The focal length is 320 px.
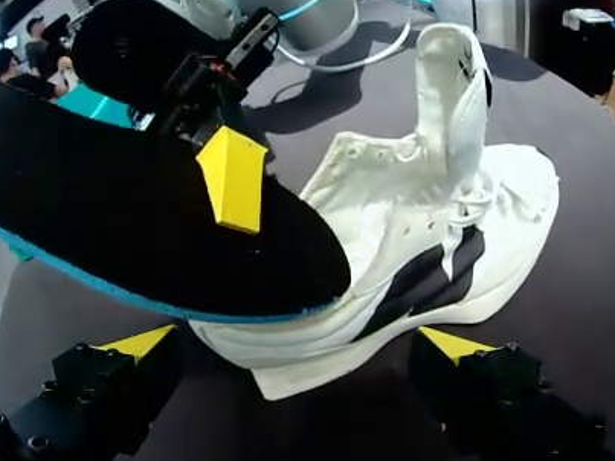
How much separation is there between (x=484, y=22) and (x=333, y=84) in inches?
65.61

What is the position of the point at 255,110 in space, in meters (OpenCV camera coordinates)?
(-0.081, -0.187, 0.476)

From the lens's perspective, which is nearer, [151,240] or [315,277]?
[151,240]

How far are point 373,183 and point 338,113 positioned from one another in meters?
0.250

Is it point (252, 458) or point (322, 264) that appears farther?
point (252, 458)

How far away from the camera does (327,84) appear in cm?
47.5

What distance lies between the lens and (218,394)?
0.701 ft

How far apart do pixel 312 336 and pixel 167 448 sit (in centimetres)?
16.4

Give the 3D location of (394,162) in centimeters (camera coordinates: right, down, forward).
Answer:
(5.1, -3.9, 18.2)

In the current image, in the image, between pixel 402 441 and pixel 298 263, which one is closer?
pixel 298 263

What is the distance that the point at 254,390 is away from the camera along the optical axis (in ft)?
0.695

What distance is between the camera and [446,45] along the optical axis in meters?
0.128

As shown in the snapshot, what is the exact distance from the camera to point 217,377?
223 millimetres

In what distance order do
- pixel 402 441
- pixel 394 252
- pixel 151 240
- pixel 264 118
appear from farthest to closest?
pixel 264 118
pixel 402 441
pixel 394 252
pixel 151 240

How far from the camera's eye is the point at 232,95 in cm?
14.9

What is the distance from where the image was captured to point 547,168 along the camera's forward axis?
19.9 cm

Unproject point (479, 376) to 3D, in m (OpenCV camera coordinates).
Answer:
(0.042, 0.036, 0.065)

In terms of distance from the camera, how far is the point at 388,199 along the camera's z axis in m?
0.199

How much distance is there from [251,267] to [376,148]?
10.3cm

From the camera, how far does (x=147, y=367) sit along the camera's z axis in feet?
0.248

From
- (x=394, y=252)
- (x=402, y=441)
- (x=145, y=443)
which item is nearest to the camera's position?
(x=394, y=252)

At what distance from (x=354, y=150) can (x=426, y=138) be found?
43mm

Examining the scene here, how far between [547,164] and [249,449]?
11.98 inches
